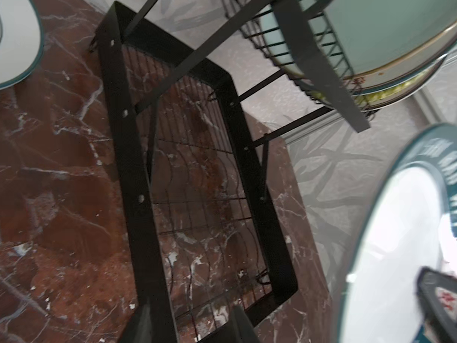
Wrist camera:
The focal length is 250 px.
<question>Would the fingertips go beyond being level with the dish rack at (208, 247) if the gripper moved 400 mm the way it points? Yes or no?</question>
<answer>Yes</answer>
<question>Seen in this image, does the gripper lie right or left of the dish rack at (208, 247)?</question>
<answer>Left</answer>
